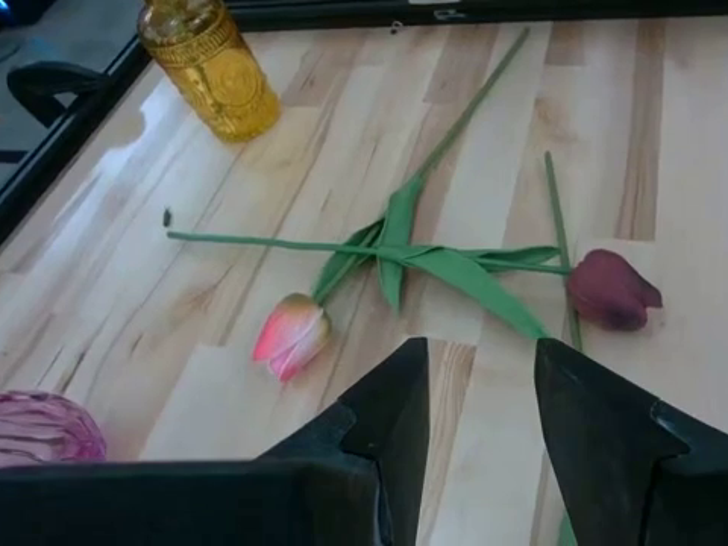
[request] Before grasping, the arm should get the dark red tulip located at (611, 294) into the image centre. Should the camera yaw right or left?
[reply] right
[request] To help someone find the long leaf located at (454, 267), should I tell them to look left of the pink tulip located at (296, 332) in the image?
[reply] no
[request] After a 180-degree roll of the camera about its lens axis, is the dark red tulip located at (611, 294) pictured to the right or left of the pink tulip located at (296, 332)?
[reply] left
